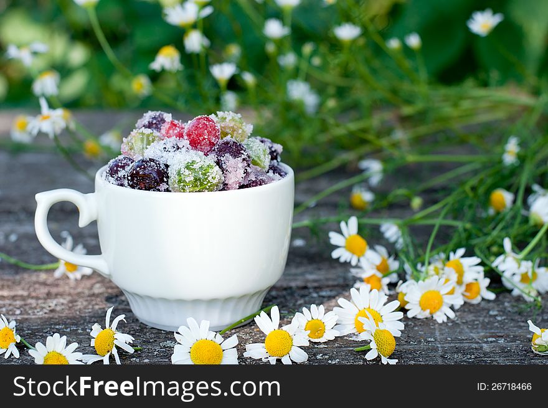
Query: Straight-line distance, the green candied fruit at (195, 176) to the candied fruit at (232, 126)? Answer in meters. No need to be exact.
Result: The distance is about 0.03 metres.
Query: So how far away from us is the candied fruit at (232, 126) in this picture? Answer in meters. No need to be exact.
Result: Depth: 0.37 metres.
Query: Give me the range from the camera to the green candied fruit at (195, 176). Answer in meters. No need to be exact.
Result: The green candied fruit at (195, 176) sits about 0.34 metres away.
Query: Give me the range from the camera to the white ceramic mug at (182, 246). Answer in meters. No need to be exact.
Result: I'd say 0.35 metres.
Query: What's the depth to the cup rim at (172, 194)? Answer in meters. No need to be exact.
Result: The cup rim at (172, 194) sits about 0.35 metres away.
